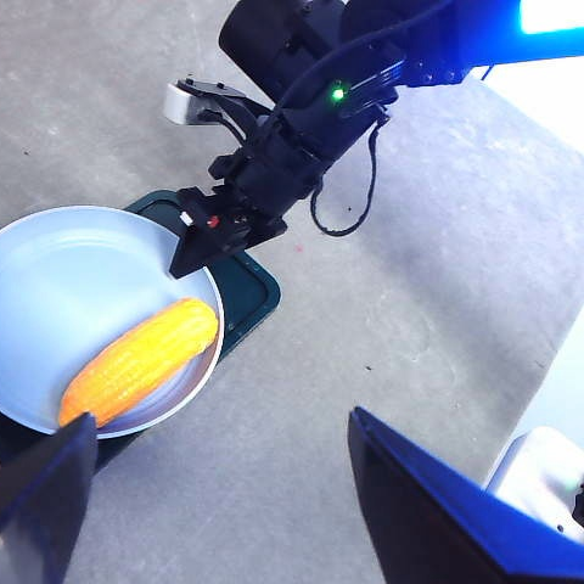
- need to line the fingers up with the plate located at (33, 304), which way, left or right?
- left
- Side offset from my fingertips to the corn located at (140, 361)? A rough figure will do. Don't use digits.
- left: six centimetres
